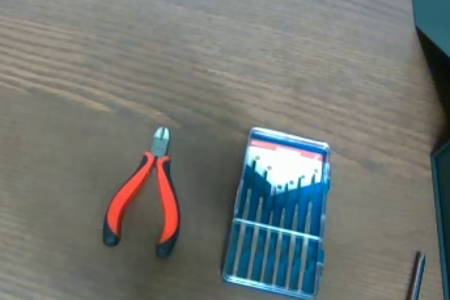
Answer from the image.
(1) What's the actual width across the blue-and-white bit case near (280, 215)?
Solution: Best guess: 7.3 centimeters.
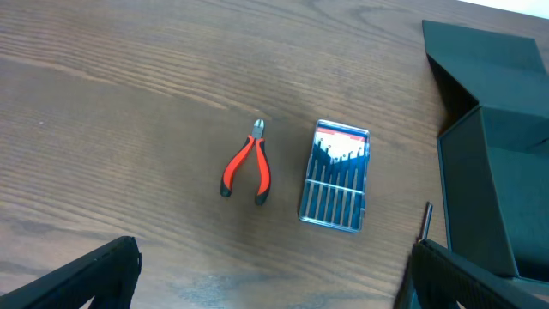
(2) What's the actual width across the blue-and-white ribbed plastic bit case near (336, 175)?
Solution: Best guess: 7.1 centimeters.
